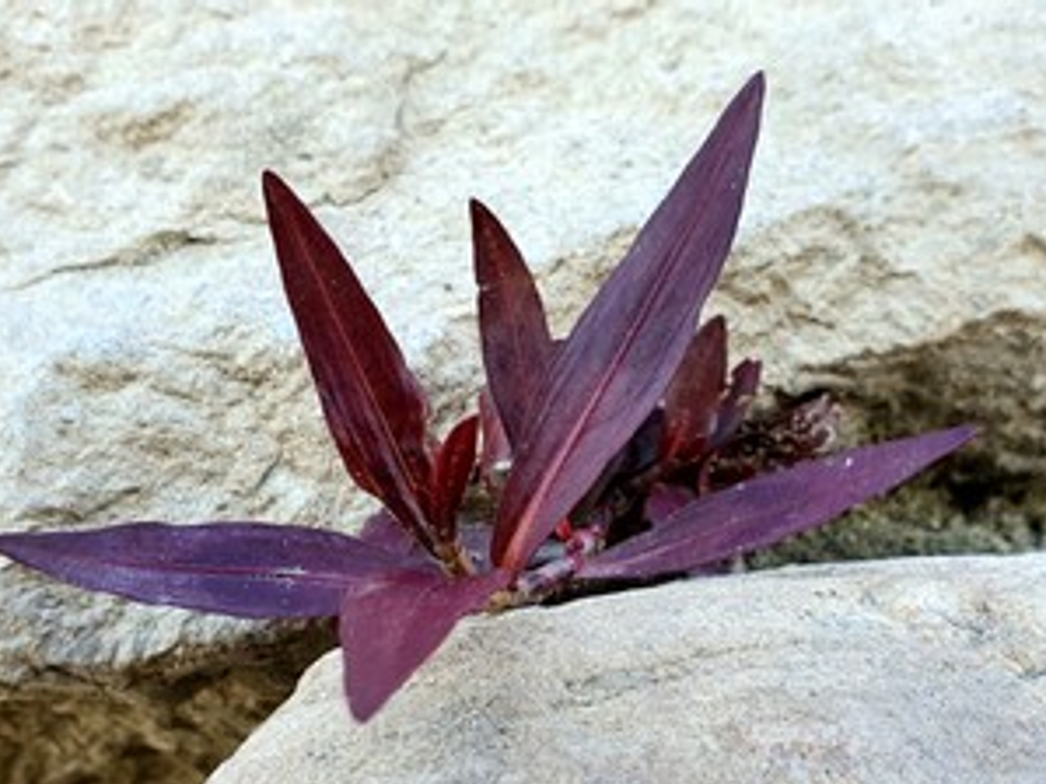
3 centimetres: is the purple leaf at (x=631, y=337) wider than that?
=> No.
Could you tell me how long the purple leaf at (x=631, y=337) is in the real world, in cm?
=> 10.5
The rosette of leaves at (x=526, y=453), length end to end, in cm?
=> 18.8
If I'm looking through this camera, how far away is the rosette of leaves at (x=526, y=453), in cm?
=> 51.0
